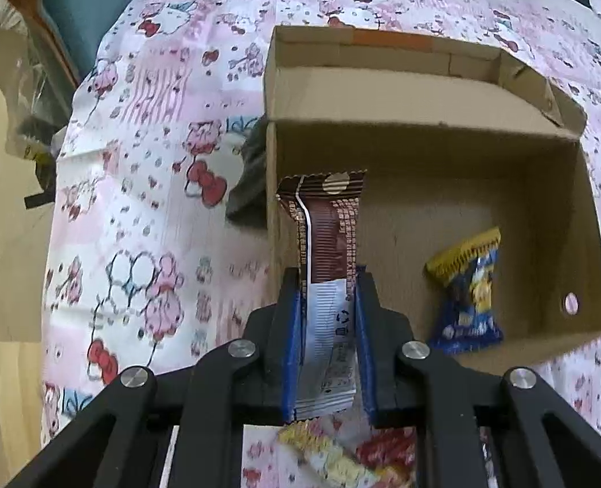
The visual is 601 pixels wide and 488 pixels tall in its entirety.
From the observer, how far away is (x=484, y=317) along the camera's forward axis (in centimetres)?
27.6

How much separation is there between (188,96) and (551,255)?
46.8 centimetres

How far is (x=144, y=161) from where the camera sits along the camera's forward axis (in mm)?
368

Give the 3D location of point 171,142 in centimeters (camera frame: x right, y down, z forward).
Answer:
(-15.2, -11.3, 38.0)

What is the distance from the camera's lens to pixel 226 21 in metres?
0.474

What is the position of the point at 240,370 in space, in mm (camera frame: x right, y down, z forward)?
(-14, 29, 77)

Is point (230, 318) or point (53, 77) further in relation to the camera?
point (53, 77)

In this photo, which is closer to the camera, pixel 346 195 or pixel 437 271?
pixel 346 195

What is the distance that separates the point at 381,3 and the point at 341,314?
2.170ft

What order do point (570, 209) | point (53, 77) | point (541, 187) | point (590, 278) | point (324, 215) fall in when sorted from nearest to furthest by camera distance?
point (324, 215), point (590, 278), point (570, 209), point (541, 187), point (53, 77)

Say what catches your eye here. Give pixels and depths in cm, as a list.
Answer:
- open cardboard box (524, 145): 25.5 cm
- blue-and-yellow snack packet (468, 294): 27.6 cm
- pink bedsheet (140, 145): 37.6 cm
- brown snack bar (327, 226): 11.3 cm

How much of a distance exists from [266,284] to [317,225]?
218 millimetres

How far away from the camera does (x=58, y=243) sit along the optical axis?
0.342 metres

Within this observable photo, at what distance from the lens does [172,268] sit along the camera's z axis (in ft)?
1.058

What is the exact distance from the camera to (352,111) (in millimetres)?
238

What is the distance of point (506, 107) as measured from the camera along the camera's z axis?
0.277 metres

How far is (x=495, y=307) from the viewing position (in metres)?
0.309

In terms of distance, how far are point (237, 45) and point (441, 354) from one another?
499 mm
